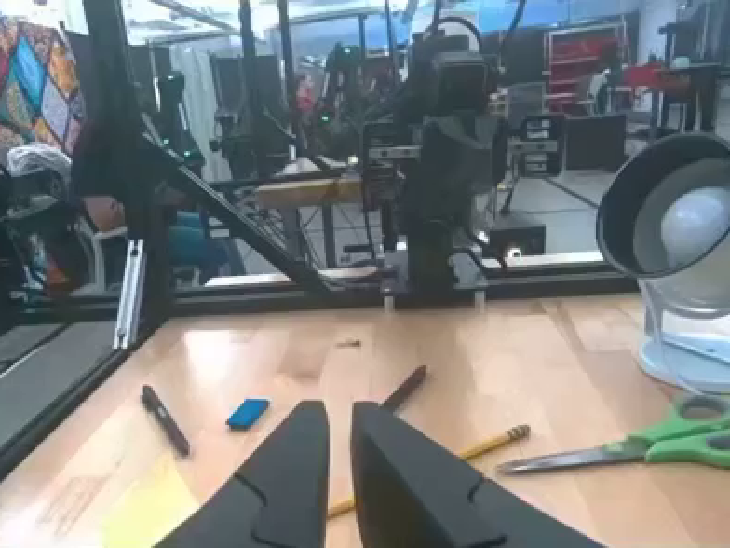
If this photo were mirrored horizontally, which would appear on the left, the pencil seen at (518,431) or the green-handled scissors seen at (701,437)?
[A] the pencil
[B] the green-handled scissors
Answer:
[B]
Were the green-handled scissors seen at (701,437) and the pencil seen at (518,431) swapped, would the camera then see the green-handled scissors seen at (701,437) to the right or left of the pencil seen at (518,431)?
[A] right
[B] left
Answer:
[B]
